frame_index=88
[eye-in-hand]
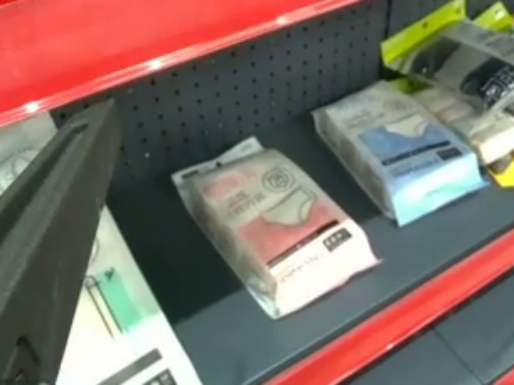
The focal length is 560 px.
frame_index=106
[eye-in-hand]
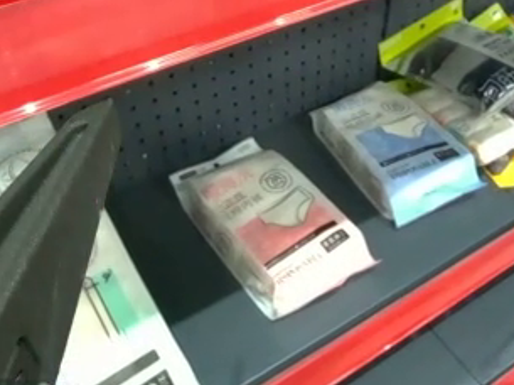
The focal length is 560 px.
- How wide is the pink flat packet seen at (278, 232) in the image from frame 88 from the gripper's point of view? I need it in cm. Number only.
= 12.7
